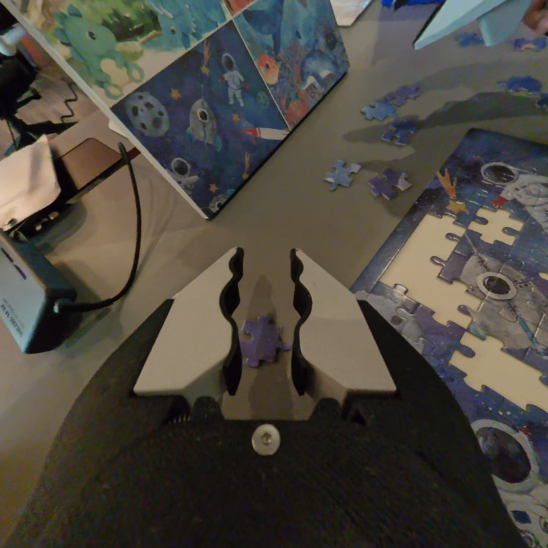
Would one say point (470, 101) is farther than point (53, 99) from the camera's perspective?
No

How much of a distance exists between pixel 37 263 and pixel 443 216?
1.137 feet

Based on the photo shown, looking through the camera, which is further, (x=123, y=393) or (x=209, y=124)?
(x=209, y=124)

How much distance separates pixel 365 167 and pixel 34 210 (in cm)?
35.6

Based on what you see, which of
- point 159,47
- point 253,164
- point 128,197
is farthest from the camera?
point 128,197

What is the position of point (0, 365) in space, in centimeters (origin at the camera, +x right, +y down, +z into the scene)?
(-23.4, 7.8, 19.9)

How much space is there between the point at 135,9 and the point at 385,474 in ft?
0.973

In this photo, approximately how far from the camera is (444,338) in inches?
6.29

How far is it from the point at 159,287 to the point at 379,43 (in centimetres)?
46.1

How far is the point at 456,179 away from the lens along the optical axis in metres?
0.221

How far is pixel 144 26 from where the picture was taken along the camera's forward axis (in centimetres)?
18.3

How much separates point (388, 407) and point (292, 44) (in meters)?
0.355

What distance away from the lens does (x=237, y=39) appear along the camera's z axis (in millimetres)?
229

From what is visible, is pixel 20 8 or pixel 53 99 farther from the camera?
pixel 53 99

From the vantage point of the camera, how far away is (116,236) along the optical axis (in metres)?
0.252

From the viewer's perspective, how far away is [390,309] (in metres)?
0.175

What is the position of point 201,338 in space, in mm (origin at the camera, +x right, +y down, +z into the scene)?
(-24, 21, 78)

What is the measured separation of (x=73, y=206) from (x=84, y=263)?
0.321 ft

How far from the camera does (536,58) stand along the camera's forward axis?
28.5 centimetres

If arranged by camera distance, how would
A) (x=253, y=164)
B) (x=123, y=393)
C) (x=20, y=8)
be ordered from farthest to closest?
(x=253, y=164)
(x=20, y=8)
(x=123, y=393)

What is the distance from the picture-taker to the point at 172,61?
198 mm

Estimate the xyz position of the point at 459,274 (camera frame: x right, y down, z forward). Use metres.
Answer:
(0.138, 0.000, 0.179)

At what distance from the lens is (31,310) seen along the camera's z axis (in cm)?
18.0
